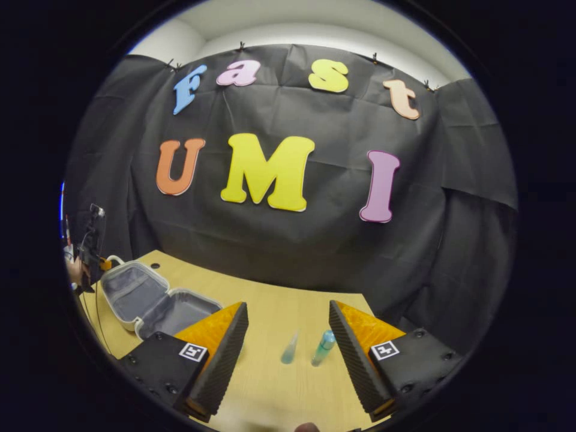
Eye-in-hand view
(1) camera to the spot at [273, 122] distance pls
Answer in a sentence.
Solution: I'd estimate 0.747 metres.
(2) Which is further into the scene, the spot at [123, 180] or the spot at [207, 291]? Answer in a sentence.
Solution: The spot at [123, 180] lies farther out.
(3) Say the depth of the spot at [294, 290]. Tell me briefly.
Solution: Estimated at 0.803 metres.
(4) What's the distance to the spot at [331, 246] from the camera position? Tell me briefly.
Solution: Estimated at 0.784 metres.
